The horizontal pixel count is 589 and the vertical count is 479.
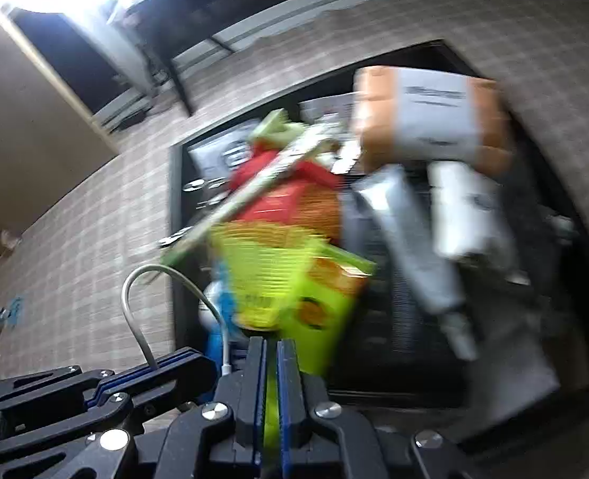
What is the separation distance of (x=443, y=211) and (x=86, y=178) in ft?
1.81

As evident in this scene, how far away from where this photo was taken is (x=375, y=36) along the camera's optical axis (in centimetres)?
36.2

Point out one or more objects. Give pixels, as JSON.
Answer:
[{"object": "cable", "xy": [125, 298]}]

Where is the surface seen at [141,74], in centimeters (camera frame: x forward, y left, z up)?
(44.9, 24.5, 27.9)

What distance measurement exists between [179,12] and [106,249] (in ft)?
1.24

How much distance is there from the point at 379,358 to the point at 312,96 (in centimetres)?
24.7

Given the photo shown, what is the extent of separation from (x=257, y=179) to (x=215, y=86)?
0.939ft

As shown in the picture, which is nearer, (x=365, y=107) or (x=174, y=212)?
(x=365, y=107)

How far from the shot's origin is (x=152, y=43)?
1.354ft

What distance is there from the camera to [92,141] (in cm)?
43.1

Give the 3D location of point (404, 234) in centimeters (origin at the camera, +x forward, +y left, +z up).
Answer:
(17.1, -5.9, 0.3)

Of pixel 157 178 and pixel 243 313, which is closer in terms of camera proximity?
pixel 243 313

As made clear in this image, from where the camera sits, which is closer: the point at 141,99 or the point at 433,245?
the point at 433,245

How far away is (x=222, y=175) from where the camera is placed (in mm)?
295

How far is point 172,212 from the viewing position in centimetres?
28.4

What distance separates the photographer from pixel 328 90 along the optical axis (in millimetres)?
296

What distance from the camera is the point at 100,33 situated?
0.35 meters

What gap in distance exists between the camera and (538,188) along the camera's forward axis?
0.19 metres
